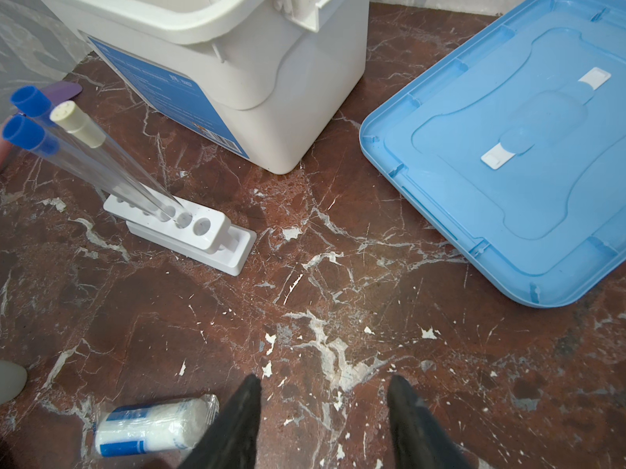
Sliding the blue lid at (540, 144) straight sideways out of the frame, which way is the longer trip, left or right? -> left
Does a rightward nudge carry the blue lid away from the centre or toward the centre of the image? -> away from the centre
